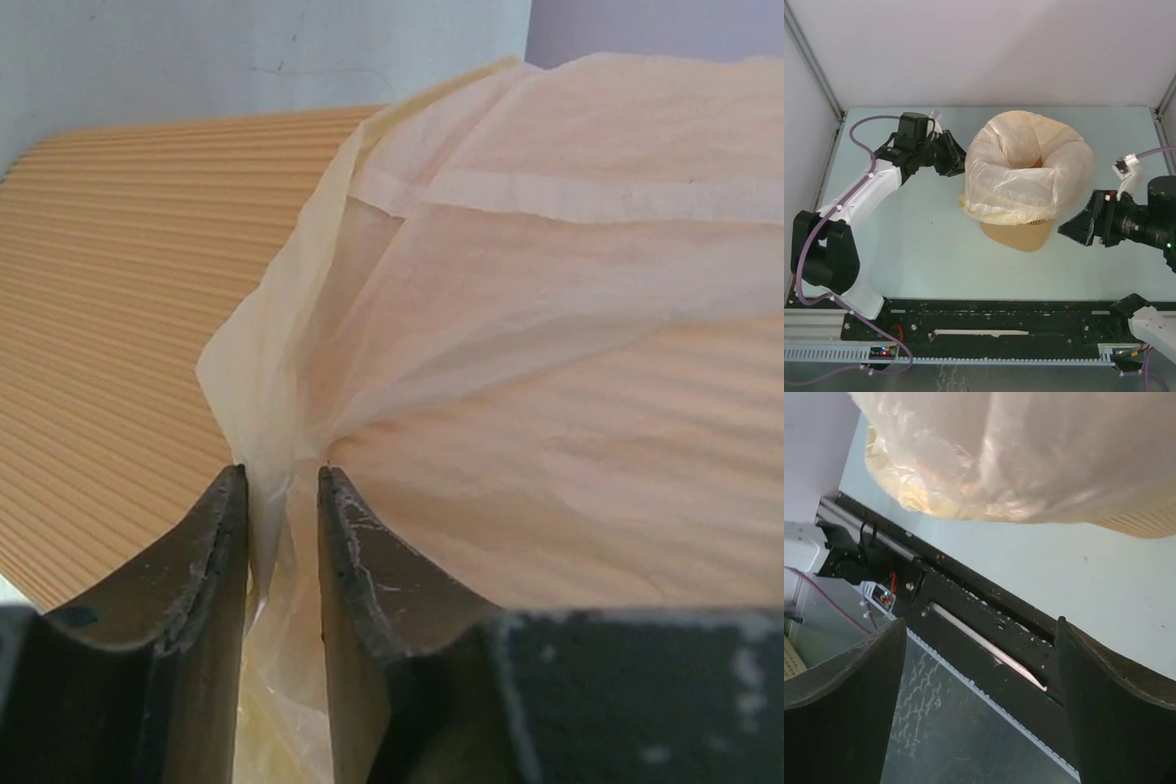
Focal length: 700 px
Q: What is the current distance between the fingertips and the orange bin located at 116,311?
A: 0.097 m
